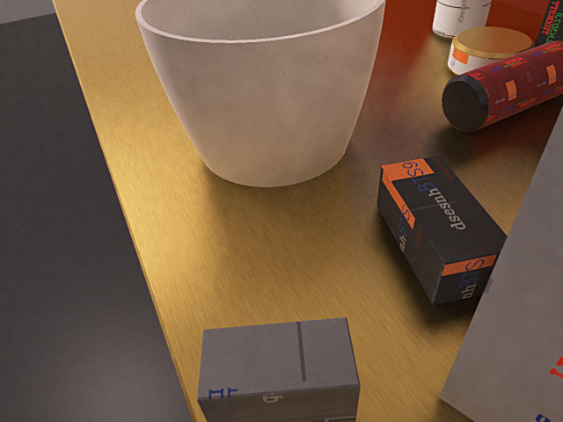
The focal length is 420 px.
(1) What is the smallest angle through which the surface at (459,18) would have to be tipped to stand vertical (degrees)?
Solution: Approximately 0°.
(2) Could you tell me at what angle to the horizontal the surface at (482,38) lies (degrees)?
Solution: Approximately 0°.
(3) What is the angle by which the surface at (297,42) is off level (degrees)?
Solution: Approximately 87°.
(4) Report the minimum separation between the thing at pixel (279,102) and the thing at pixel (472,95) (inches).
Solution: Approximately 3.2 inches.
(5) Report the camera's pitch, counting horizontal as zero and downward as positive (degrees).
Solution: Approximately 42°.
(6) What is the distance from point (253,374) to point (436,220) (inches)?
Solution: Approximately 5.8 inches.
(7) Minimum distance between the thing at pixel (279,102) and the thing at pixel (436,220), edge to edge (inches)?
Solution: Approximately 1.9 inches.
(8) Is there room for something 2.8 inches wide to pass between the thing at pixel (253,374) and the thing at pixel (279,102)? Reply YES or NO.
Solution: YES.
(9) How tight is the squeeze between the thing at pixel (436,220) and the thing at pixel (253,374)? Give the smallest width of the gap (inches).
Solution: Approximately 2.7 inches.
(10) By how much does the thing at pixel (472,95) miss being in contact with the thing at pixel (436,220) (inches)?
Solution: Approximately 3.7 inches.
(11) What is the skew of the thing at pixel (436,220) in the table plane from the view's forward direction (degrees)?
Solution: Approximately 8°.
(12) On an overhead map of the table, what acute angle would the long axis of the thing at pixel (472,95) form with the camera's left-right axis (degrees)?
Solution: Approximately 29°.
